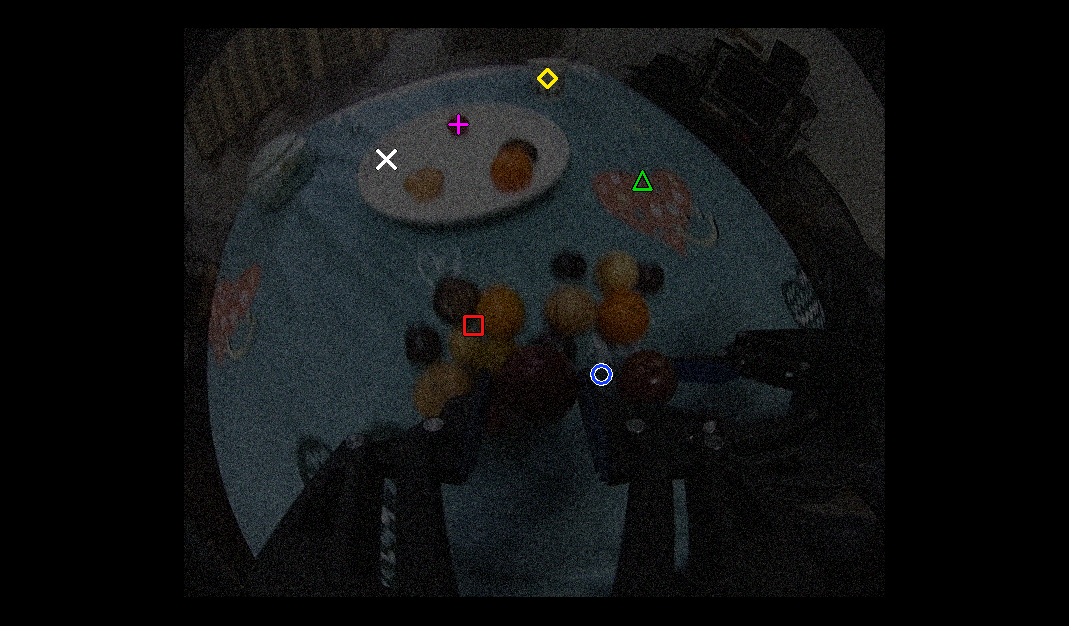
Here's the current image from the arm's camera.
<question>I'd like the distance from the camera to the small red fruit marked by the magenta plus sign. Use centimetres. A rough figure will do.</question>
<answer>roughly 30 centimeters</answer>
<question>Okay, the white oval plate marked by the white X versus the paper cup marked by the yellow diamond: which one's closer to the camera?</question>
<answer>the white oval plate</answer>
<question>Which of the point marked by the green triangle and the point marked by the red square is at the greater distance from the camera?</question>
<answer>the point marked by the green triangle</answer>
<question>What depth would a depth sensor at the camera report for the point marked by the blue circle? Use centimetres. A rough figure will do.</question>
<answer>roughly 21 centimeters</answer>
